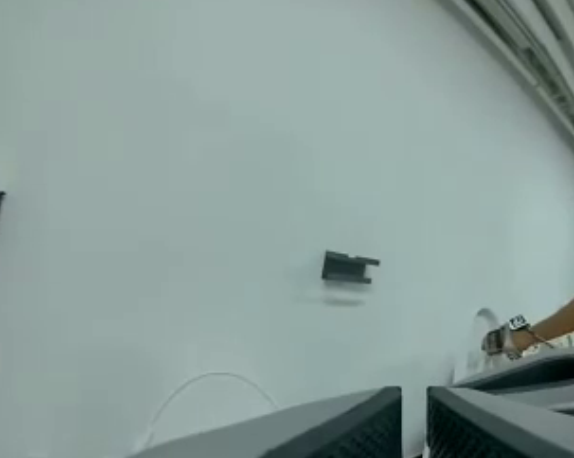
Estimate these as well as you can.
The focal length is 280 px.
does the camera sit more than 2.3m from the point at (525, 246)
No
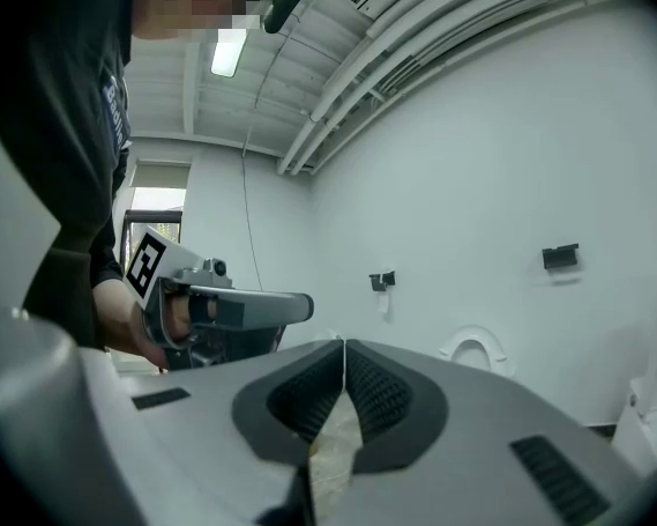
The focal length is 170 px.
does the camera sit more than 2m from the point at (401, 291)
No
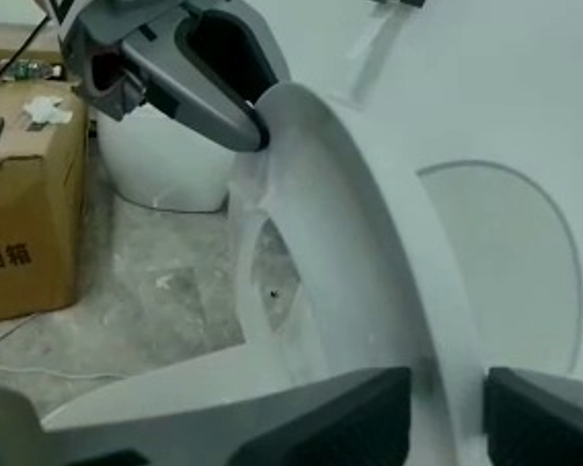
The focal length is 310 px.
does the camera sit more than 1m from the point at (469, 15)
No
